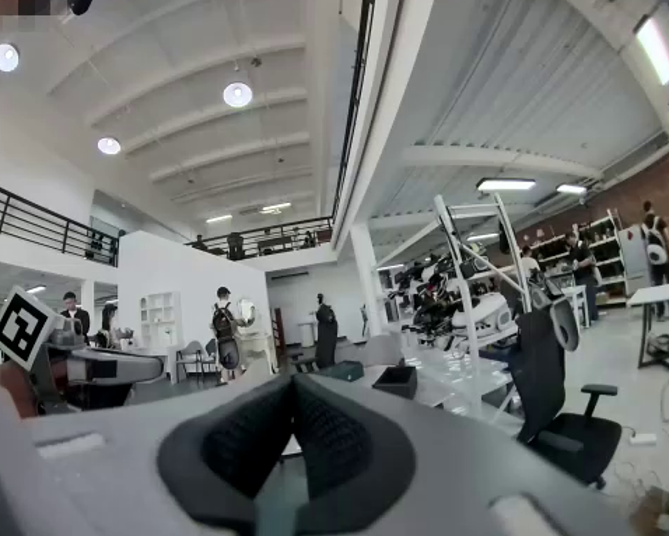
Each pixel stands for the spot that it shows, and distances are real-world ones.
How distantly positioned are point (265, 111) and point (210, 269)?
4.238m

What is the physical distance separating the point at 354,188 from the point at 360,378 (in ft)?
8.083

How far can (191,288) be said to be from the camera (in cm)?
379.7

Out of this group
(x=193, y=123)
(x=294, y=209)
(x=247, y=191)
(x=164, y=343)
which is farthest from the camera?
(x=294, y=209)

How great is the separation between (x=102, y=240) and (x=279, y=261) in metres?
5.401

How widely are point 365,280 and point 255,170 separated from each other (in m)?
5.603

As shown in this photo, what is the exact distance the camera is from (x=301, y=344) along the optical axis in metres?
5.788

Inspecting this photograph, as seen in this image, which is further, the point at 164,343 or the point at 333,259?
the point at 333,259

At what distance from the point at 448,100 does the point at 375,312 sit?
274.3cm

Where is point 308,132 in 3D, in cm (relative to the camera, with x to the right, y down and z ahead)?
(-63.9, -404.1, 563.7)

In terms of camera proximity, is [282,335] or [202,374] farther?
[282,335]

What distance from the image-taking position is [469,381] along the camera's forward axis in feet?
4.845

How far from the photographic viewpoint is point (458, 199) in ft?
12.411

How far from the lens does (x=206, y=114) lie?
3951 millimetres

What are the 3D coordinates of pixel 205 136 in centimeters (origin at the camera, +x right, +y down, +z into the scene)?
(-340.8, -370.5, 455.6)

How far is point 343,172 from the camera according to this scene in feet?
12.809

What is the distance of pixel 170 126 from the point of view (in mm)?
3794

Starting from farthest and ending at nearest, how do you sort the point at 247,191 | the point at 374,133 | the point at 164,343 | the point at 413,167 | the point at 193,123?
the point at 247,191 > the point at 193,123 > the point at 164,343 > the point at 413,167 > the point at 374,133

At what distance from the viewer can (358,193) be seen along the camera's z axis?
2.741 m

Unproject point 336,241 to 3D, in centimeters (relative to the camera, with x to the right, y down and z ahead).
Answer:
(5.9, -65.5, 521.9)

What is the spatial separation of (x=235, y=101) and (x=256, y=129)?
208.5 cm

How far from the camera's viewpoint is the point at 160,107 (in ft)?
10.591

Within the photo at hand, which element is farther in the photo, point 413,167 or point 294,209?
point 294,209
